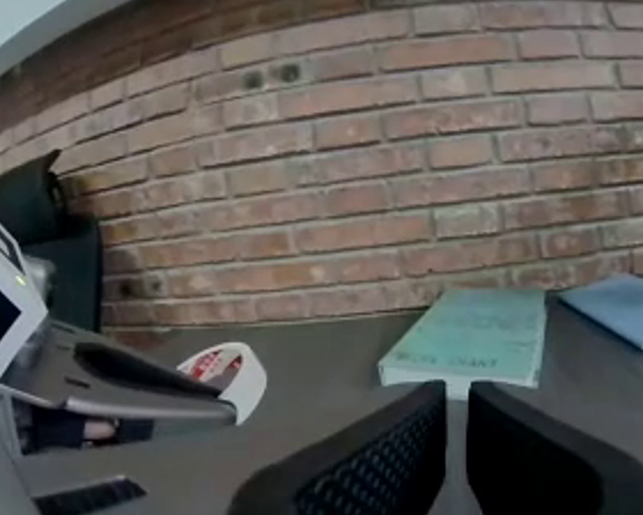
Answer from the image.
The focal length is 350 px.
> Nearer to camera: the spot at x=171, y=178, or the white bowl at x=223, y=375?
The nearer one is the white bowl at x=223, y=375.
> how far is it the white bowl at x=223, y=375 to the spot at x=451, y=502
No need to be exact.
Somewhere around 19 centimeters.
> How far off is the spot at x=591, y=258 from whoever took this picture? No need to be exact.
Around 48 centimeters.
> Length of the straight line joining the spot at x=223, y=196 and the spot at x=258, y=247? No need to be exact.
Somewhere around 11 centimeters.
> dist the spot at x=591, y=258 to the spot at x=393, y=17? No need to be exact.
Close to 56 centimeters.
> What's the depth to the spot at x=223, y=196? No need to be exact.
That's 67 centimeters.
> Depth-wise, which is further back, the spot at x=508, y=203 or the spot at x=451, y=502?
The spot at x=508, y=203, it's more distant.
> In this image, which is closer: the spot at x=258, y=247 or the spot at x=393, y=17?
It looks like the spot at x=393, y=17 is nearer.
